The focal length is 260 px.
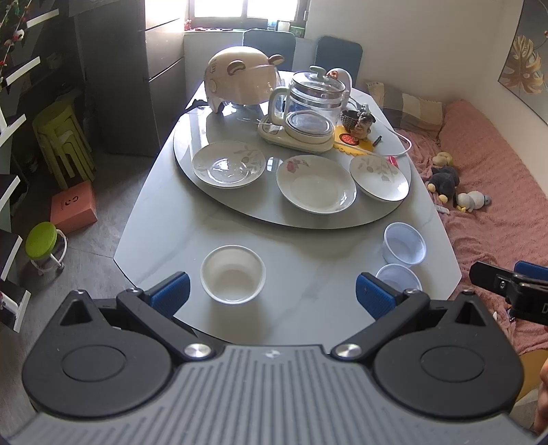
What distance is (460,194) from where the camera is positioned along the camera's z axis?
4.233ft

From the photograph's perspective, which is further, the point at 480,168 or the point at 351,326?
the point at 480,168

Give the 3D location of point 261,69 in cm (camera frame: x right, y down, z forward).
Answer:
(-3.8, -45.3, 70.5)

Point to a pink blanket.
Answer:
[497, 192]

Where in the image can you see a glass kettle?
(310, 103)

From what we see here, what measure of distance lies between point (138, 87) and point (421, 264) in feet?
5.71

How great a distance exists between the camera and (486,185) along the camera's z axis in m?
1.26

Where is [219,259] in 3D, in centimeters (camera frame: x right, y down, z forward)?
(-10.7, 8.4, 49.8)

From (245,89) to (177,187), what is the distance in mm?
366

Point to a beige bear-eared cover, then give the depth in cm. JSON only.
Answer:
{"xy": [241, 82], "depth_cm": 70.5}

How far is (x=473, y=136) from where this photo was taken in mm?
1438

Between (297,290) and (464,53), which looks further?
(464,53)

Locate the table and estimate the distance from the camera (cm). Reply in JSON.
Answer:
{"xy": [308, 308], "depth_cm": 47.5}

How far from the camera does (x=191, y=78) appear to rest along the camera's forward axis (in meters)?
1.81

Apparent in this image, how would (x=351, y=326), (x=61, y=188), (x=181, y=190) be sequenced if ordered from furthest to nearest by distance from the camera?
(x=61, y=188) > (x=181, y=190) > (x=351, y=326)

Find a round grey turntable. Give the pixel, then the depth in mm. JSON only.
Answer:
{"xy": [240, 212], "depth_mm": 602}

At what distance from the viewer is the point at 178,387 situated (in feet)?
0.15

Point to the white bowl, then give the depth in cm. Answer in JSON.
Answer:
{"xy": [233, 275], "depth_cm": 50.1}

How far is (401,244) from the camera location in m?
0.60

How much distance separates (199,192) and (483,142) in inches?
75.38

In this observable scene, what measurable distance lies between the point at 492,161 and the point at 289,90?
1.57 meters

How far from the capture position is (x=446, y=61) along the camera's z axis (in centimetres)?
147.8

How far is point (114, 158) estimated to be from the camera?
1788 millimetres
